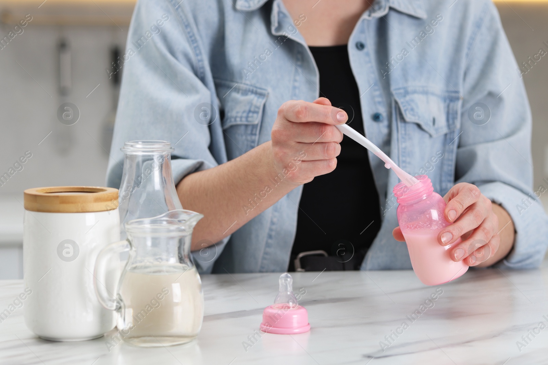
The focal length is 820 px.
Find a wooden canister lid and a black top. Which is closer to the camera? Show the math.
Wooden canister lid: pixel (71, 199), depth ≈ 84.3 cm
Black top: pixel (343, 186), depth ≈ 138.3 cm
Compare the depths: 84.3 < 138.3
Answer: wooden canister lid
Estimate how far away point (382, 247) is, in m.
1.34
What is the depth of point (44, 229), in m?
0.85
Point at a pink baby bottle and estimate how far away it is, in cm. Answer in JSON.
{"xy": [426, 232], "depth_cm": 97.5}
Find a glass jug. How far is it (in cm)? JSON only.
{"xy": [155, 282], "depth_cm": 82.5}
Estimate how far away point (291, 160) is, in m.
1.04
